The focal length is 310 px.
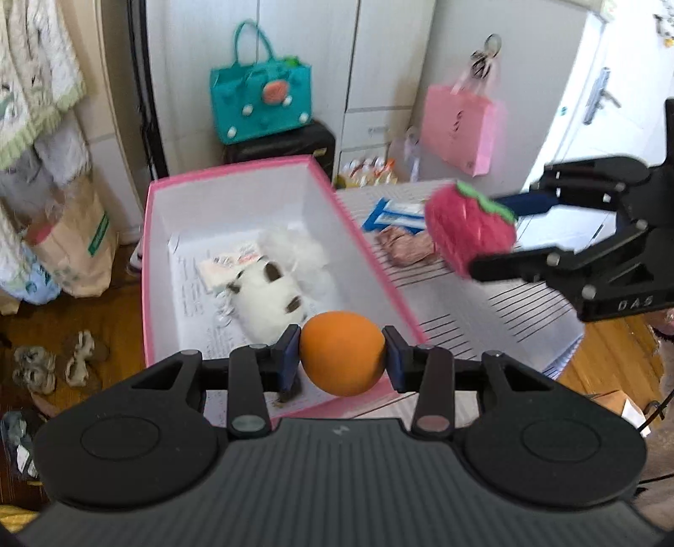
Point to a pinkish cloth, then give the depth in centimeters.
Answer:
(405, 246), 40.3 centimeters

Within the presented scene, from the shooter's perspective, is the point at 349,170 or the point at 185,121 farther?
the point at 349,170

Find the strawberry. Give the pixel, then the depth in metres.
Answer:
(468, 232), 0.159 metres

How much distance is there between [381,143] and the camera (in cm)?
133.8

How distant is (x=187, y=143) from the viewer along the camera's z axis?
931 millimetres

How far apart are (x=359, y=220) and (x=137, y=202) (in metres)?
1.069

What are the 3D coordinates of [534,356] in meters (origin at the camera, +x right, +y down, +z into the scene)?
(0.259, 0.128, 0.344)

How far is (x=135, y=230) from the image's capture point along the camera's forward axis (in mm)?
1160

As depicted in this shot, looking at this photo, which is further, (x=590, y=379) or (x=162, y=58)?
(x=590, y=379)

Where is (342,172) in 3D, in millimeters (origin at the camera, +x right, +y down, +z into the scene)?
(14, -389, 1361)

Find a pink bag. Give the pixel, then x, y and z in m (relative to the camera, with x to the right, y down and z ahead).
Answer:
(459, 126), at (0.420, -0.464, 0.970)

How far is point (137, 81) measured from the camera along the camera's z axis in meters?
0.821

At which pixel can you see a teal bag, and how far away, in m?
(261,101), 0.792 m

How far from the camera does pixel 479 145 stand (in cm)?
90.8

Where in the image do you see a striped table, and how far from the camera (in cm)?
(464, 303), 39.4 cm

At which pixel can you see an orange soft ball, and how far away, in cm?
[342, 352], 13.0 cm

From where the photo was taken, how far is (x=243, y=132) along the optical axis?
83.9 cm

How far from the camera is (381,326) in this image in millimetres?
292

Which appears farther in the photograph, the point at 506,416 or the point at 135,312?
the point at 135,312

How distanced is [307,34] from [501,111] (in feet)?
2.256

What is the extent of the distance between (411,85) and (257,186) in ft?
3.616

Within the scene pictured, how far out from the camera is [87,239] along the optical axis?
776 millimetres

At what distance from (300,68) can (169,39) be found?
1.374ft
